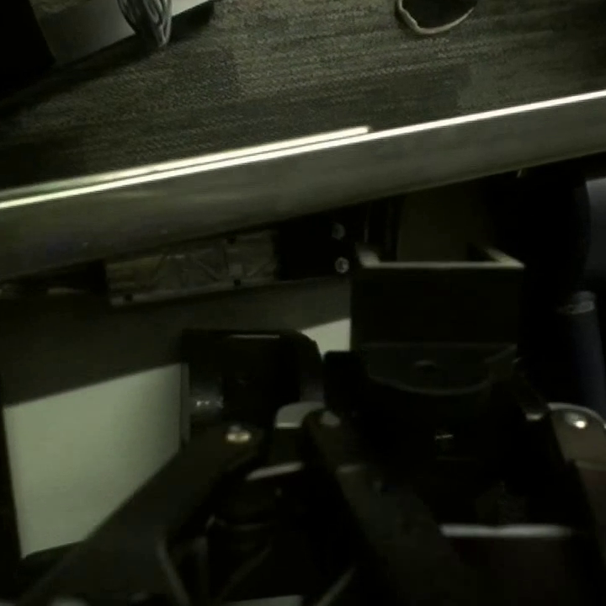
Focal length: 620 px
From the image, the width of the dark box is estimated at two centimetres.
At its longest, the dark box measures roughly four centimetres.
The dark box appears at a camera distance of fifteen centimetres.
